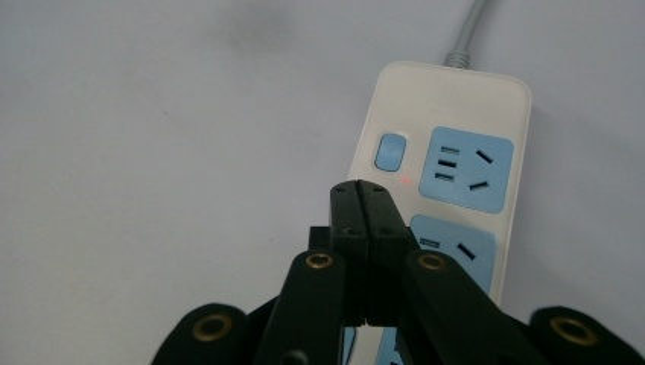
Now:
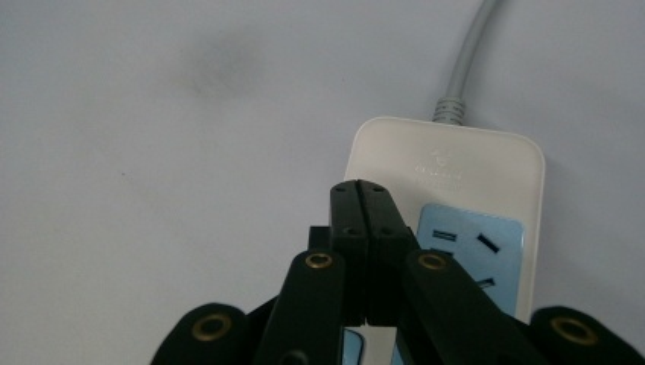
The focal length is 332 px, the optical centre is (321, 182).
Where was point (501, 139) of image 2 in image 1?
[497, 80]
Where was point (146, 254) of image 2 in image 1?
[186, 179]
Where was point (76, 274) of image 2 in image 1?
[121, 195]
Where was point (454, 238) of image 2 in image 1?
[456, 154]
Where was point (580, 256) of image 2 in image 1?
[555, 183]
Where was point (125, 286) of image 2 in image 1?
[166, 205]
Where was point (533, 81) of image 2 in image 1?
[526, 46]
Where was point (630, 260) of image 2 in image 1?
[594, 187]
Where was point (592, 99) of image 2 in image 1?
[573, 62]
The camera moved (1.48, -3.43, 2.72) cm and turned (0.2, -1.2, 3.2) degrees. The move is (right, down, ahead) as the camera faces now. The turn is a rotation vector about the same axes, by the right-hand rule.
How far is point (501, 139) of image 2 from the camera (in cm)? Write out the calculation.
Same point in image 1: (497, 80)
Lens distortion: small
Without the rotation = (497, 80) rotated by (-0.2, 1.2, -3.2) degrees = (500, 70)
Disparity in y = 70 - 139 = -69 px
Pixels from centre = 70 - 182 = -112 px
Depth = (focal length × move down - pixels from centre × move ahead) / disparity = (332 × (-3.43) - (-112) × 2.72) / (-69) = (-1138.76 - (-304.64)) / (-69) = -834.12 / (-69) = 12.1 cm
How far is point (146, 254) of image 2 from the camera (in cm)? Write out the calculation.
Same point in image 1: (186, 179)
Lens distortion: small
Without the rotation = (186, 179) rotated by (-0.2, 1.2, -3.2) degrees = (194, 187)
Disparity in y = 187 - 254 = -67 px
Pixels from centre = 187 - 182 = 5 px
Depth = (focal length × move down - pixels from centre × move ahead) / disparity = (332 × (-3.43) - 5 × 2.72) / (-67) = (-1138.76 - 13.6) / (-67) = -1152.36 / (-67) = 17.2 cm
